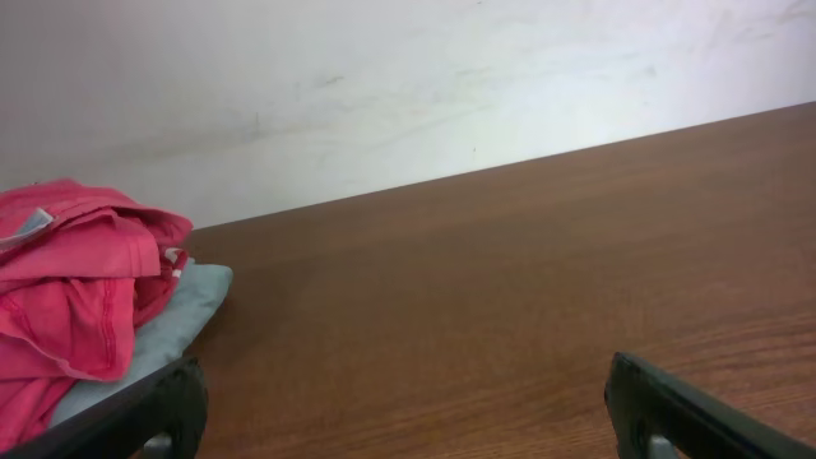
Prompt: How far is the pale grey-blue garment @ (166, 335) in front of your fingers, counting only the gripper's forward direction (mm)? No need to be exact. Return JSON.
Response: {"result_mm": 208}

Prompt: Operator check: the pale grey-blue garment left or right of TCP? Return JSON.
Response: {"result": "left"}

